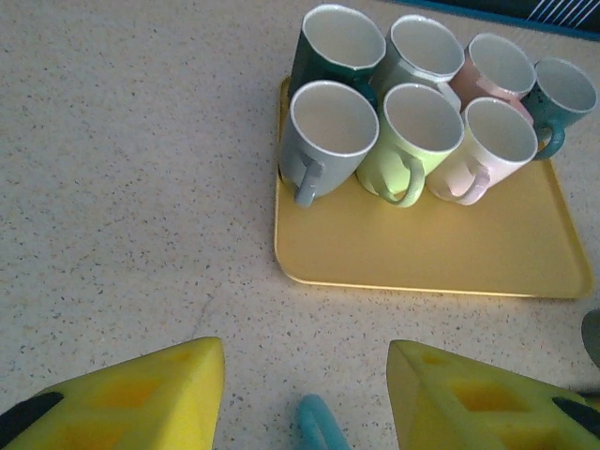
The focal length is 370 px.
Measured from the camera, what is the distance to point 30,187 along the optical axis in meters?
0.332

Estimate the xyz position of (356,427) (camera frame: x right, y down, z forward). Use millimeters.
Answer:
(49, 174, 311)

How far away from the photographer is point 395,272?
37.9 cm

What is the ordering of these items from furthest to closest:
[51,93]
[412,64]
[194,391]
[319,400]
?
[51,93] → [412,64] → [319,400] → [194,391]

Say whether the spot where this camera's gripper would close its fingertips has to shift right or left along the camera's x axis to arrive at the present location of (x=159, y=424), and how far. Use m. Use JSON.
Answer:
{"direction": "left", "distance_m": 0.023}

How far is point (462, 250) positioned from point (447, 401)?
15.07 inches

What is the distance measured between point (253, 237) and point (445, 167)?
21.5 centimetres

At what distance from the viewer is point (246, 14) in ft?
1.624

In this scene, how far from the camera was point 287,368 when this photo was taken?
318 mm

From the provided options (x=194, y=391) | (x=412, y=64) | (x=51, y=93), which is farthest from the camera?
(x=51, y=93)

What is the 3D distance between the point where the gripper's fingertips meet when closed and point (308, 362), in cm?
24.8

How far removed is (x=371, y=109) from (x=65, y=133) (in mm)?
302

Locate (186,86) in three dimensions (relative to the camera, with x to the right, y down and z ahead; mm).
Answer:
(-132, -159, 420)

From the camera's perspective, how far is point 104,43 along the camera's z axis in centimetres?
42.0

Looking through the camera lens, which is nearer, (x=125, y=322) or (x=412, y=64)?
(x=125, y=322)

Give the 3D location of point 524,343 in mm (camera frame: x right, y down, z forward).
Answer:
(237, 126, 381)

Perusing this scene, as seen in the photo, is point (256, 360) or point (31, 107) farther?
point (31, 107)

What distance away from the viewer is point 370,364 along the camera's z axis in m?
0.336

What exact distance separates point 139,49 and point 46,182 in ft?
0.644

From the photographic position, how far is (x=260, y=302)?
33.7 centimetres

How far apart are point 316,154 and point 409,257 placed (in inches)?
6.54

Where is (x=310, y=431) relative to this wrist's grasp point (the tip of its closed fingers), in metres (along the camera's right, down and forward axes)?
(0.007, 0.118, 0.173)

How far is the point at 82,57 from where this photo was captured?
1.327 ft

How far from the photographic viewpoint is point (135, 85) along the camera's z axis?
15.95 inches

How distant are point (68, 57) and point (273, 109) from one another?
0.762 ft

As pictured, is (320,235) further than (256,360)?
Yes

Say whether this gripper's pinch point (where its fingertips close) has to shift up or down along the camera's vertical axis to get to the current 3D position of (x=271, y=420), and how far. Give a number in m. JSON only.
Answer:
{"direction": "down", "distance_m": 0.127}
